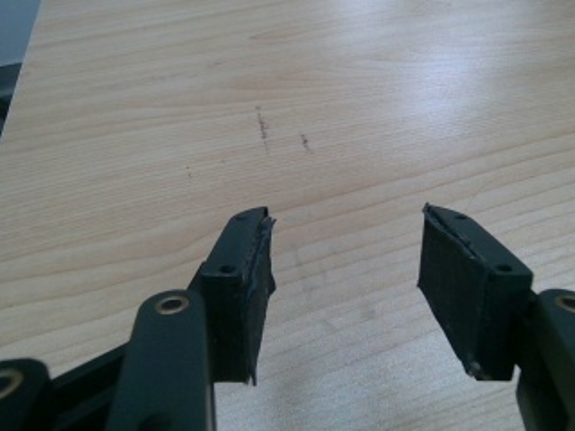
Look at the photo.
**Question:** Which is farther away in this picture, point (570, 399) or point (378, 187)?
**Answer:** Point (378, 187).

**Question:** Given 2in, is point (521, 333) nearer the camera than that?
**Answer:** No.

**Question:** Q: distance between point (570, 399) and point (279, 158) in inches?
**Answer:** 6.7in.

